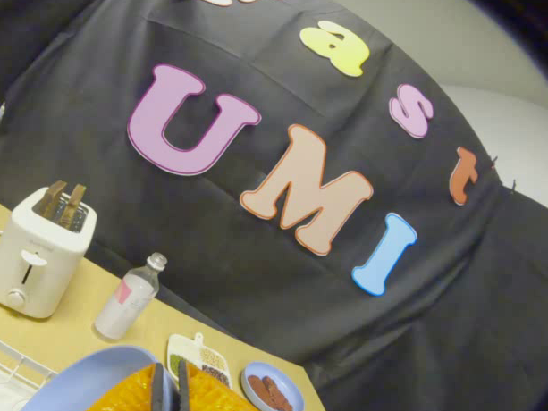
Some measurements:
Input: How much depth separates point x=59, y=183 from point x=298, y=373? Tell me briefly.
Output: Looks like 33.9 cm.
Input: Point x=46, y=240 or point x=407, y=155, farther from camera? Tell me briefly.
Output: Looks like point x=407, y=155.
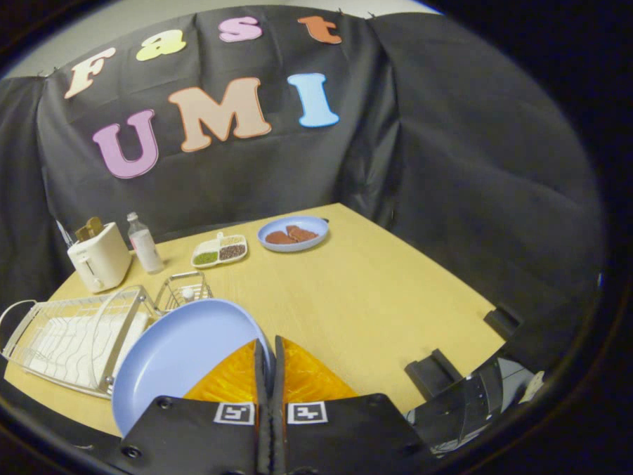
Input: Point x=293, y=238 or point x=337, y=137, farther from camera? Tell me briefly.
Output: Looks like point x=337, y=137.
